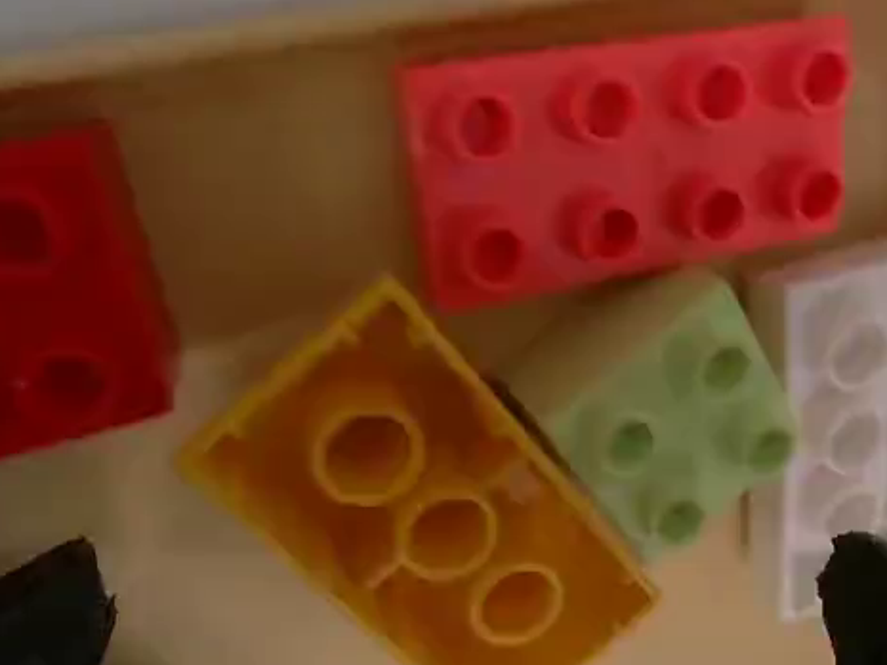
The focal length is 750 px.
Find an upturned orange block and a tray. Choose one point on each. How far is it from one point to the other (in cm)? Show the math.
Upturned orange block: at (432, 502), depth ≈ 9.4 cm
Tray: at (279, 130), depth ≈ 9.7 cm
Difference across the image ≈ 5.2 cm
Depth difference = 9.7 − 9.4 = 0.3 cm
Straight-line distance = √(difference across the image² + depth difference²) = √(5.2² + 0.3²) = 5.2 cm
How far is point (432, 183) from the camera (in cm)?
9.6
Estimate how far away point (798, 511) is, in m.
0.131
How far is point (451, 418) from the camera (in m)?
0.096
